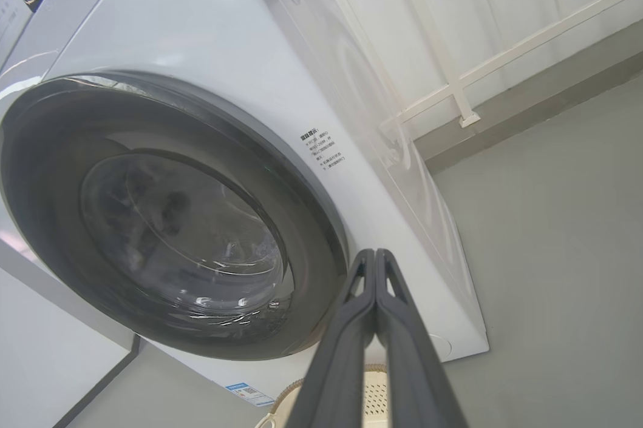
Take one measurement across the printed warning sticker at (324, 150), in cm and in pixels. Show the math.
Actual span ≈ 4.5 cm
Endpoints: (311, 129), (334, 165)
Apparent span = √((334 - 311)² + (165 - 129)²) = 43 px
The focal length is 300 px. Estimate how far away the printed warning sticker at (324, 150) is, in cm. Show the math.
Depth = focal length × actual span / apparent span = 300 × 4.5 / 43 = 31.4 cm
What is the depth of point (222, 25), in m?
0.259
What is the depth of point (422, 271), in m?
0.403
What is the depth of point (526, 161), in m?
0.874
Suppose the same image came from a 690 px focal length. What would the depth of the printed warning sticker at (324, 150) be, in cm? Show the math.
Depth = focal length × actual span / apparent span = 690 × 4.5 / 43 = 72.2 cm
